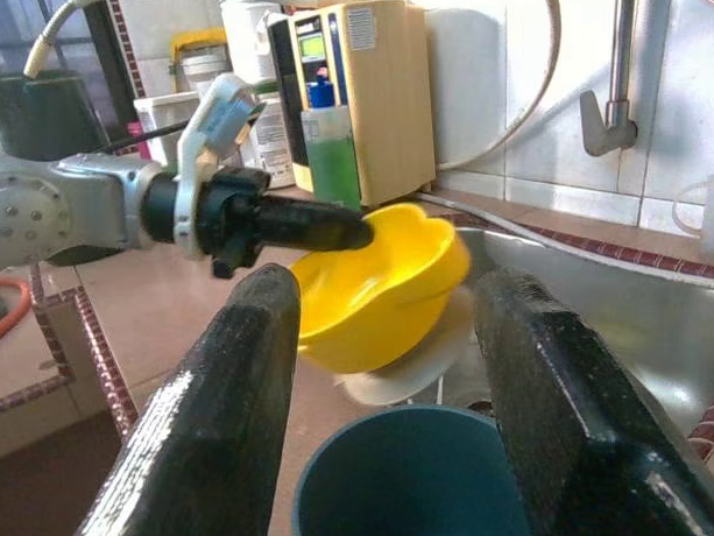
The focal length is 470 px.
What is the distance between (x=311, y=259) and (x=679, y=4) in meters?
0.43

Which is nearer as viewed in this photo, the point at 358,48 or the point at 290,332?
the point at 290,332

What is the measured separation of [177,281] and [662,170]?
0.57 metres

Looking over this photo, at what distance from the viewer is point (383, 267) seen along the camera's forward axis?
326mm

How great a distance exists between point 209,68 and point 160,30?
145mm

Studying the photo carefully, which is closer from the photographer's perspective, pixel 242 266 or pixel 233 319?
pixel 233 319

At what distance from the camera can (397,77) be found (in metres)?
0.65

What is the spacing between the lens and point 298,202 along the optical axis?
0.992ft

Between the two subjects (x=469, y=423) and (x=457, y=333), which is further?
(x=457, y=333)

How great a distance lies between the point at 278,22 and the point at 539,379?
0.75 meters

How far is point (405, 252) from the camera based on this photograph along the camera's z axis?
1.030 feet

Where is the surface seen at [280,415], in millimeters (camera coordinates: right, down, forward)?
(-13, 25, 81)

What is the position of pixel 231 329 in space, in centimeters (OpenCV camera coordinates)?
(-1.9, 0.9, 7.2)

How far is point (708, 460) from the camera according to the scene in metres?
0.26

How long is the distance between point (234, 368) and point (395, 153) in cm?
63.7

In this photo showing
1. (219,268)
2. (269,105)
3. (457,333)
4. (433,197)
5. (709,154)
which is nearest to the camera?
(457,333)

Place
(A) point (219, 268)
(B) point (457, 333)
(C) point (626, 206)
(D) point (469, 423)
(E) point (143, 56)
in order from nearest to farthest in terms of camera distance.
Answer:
(D) point (469, 423)
(B) point (457, 333)
(A) point (219, 268)
(C) point (626, 206)
(E) point (143, 56)

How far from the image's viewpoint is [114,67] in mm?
1098

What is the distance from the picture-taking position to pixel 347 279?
0.33 m

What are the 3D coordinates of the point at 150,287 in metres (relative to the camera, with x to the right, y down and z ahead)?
(-0.258, 0.024, 0.589)

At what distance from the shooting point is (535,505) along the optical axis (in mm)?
71

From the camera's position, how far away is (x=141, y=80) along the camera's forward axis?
1.07m

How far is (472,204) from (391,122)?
0.17 m
